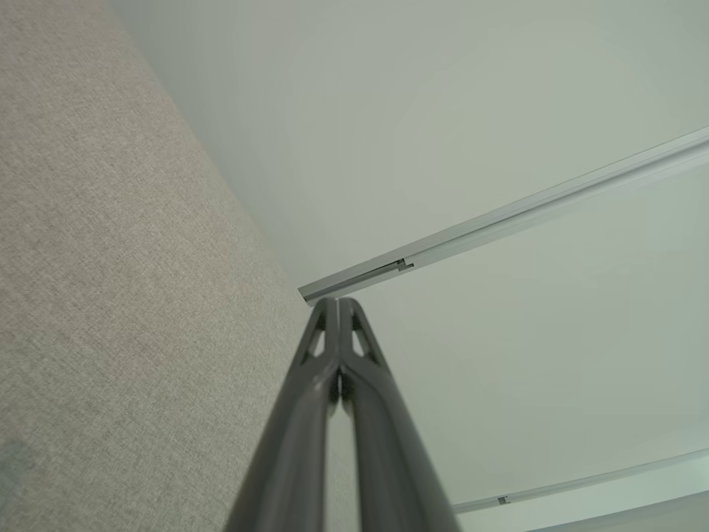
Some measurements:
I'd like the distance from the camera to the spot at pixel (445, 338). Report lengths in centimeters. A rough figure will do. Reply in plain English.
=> Estimated at 90 centimeters.
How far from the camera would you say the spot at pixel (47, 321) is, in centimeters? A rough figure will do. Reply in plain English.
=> About 16 centimeters.
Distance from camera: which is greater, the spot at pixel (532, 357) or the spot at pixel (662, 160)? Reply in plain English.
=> The more distant is the spot at pixel (532, 357).
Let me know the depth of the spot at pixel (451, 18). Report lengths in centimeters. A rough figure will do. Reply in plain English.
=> Estimated at 57 centimeters.
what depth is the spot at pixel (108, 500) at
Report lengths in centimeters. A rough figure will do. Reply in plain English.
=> The depth is 15 centimeters.
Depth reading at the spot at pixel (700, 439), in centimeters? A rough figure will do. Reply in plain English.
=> Its depth is about 108 centimeters.
